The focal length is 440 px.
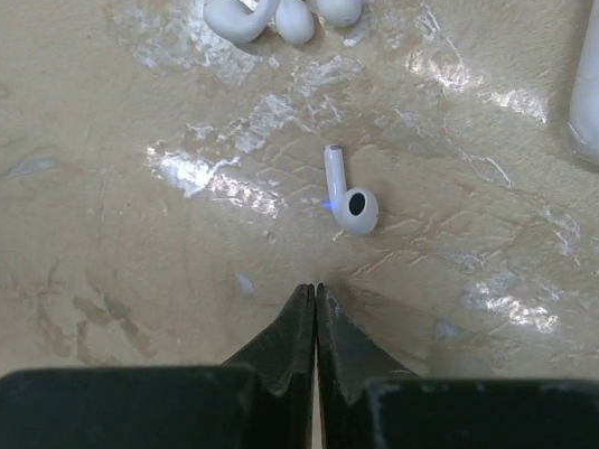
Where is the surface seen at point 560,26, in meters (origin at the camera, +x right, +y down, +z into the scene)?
(0.077, -0.058, 0.127)

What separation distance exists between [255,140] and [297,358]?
0.310ft

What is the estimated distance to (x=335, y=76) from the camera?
0.15 m

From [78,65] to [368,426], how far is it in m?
0.18

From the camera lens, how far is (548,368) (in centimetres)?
14.6

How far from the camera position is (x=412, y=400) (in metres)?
0.03

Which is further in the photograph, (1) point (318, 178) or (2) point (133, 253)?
(2) point (133, 253)

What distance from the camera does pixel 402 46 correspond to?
5.50 inches

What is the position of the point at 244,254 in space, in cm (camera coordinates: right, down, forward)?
(-2.1, 1.2, 16.8)

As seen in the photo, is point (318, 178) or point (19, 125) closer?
point (318, 178)

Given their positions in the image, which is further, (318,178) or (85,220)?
(85,220)

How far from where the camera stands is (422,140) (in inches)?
5.65

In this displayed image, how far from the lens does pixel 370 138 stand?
0.485ft

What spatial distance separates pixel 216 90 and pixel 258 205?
43 millimetres

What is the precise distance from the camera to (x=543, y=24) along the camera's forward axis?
12.8 cm

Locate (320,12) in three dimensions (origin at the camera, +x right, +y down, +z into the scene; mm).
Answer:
(6, -63, 134)

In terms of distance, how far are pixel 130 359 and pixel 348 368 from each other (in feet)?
0.48

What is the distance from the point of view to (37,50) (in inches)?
6.88

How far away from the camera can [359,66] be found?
0.473 ft

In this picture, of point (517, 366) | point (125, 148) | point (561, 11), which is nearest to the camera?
point (561, 11)

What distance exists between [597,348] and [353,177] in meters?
0.10

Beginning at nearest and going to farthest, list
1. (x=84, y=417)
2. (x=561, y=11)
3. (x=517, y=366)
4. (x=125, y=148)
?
1. (x=84, y=417)
2. (x=561, y=11)
3. (x=517, y=366)
4. (x=125, y=148)

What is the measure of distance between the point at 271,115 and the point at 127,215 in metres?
0.07
